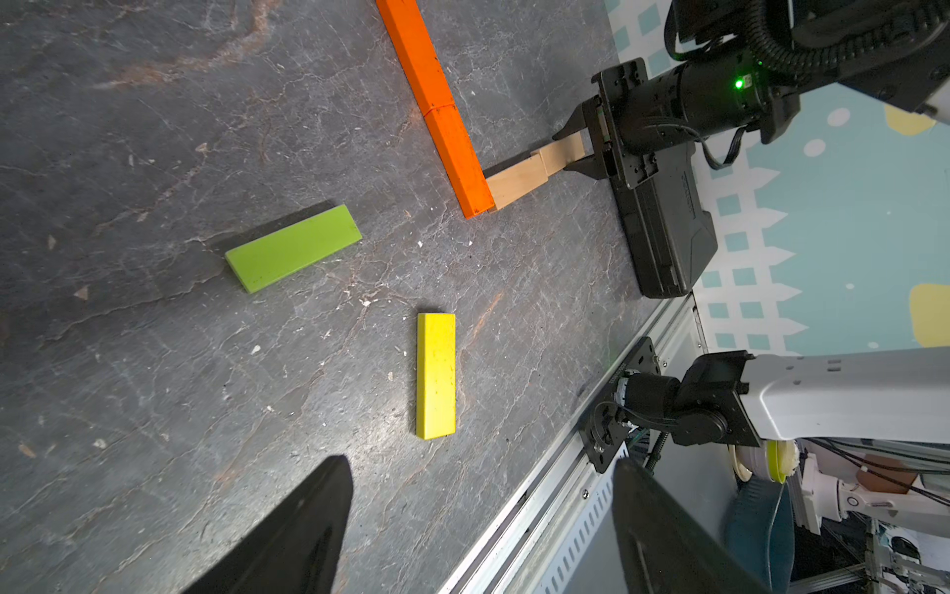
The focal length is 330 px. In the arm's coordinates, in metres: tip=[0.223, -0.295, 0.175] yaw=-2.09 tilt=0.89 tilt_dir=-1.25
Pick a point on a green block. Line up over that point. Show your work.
Green block: at (268, 258)
Spot straight below the gripper: (323, 401)
Gap right in the image ≈ -0.039 m
Gap up in the image ≈ 0.082 m
Image right, in the arm's axes = (cos(yaw), sin(yaw)) = (cos(-2.09), sin(-2.09)) = (-0.496, -0.868)
Image up, in the arm's axes = (-sin(yaw), cos(yaw)) = (0.868, -0.496)
Move = gap right × image right + gap up × image up = -0.039 × (-0.496, -0.868) + 0.082 × (0.868, -0.496) = (0.091, -0.007) m
Goal = tip + move = (0.223, -0.295) + (0.091, -0.007) = (0.314, -0.302) m
Length of the move = √(0.091² + (-0.007)²) = 0.091 m
Lined up to begin with (within 0.02 m)? 0.091 ≥ 0.02, so no
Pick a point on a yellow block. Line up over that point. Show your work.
Yellow block: at (437, 324)
Spot straight below the gripper: (323, 401)
Gap right in the image ≈ 0.076 m
Gap up in the image ≈ 0.048 m
Image right, in the arm's axes = (cos(yaw), sin(yaw)) = (cos(-2.09), sin(-2.09)) = (-0.496, -0.868)
Image up, in the arm's axes = (-sin(yaw), cos(yaw)) = (0.868, -0.496)
Move = gap right × image right + gap up × image up = 0.076 × (-0.496, -0.868) + 0.048 × (0.868, -0.496) = (0.004, -0.090) m
Goal = tip + move = (0.223, -0.295) + (0.004, -0.090) = (0.227, -0.385) m
Length of the move = √(0.004² + (-0.090)²) = 0.090 m
Lined up to begin with (within 0.02 m)? 0.090 ≥ 0.02, so no
